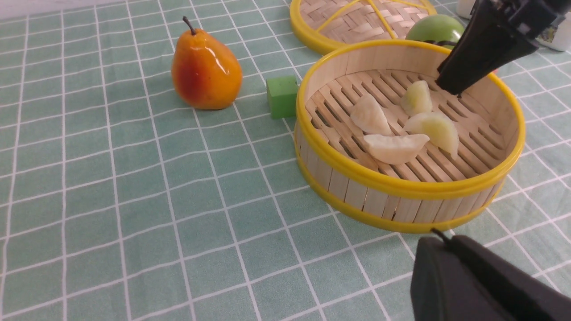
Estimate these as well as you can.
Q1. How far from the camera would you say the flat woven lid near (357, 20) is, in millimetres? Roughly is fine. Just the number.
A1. 581

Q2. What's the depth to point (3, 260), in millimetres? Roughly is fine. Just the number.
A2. 345

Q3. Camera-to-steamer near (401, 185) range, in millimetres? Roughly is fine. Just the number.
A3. 325

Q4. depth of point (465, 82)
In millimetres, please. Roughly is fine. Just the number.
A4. 336

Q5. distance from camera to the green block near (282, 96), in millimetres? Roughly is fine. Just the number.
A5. 455

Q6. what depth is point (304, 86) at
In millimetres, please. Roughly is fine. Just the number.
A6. 409

